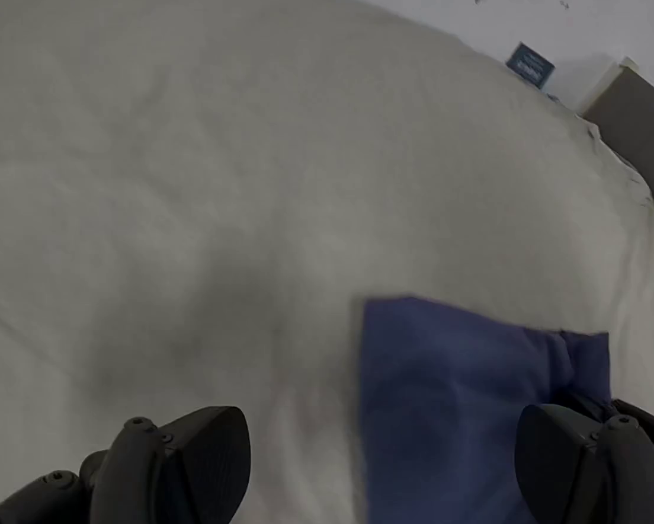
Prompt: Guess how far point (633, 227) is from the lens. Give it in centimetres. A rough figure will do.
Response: It's roughly 47 cm from the lens.

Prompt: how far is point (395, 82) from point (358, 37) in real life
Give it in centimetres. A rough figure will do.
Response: Roughly 16 cm.

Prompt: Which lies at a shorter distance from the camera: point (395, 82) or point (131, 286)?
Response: Point (131, 286) is closer to the camera.

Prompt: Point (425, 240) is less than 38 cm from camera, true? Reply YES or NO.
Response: YES

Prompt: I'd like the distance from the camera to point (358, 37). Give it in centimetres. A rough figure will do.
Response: The depth is 49 cm.

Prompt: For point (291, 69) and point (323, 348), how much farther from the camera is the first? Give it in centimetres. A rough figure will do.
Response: 16 cm behind.

